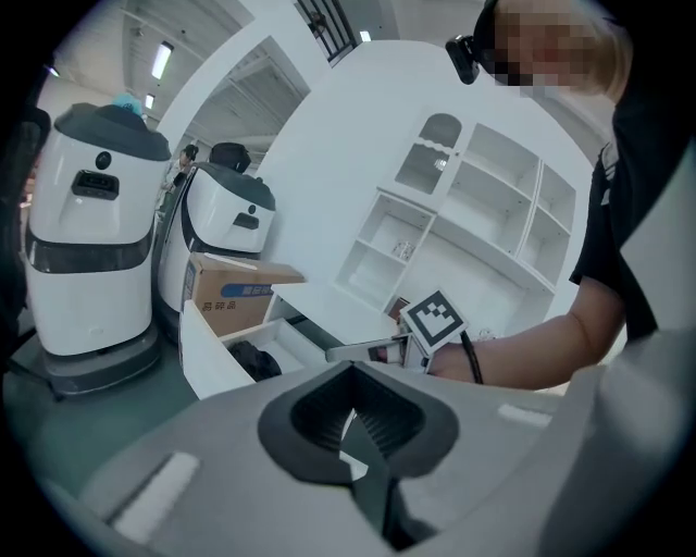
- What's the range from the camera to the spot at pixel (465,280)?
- 76.9 centimeters
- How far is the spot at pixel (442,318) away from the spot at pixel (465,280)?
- 78.4 centimeters
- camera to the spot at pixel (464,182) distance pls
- 67.9 centimeters
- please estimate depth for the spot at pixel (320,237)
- 104.7 centimeters
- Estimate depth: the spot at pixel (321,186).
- 104.5 centimeters
